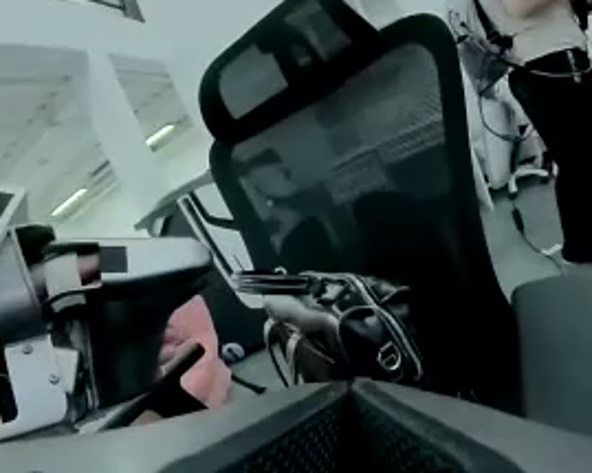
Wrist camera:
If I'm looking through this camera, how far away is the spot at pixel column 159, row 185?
2.24 m

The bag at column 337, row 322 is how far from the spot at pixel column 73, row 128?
4.03 m

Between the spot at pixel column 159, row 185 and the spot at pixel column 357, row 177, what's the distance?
2.05 m

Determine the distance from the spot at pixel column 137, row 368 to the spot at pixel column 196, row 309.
1.18 m

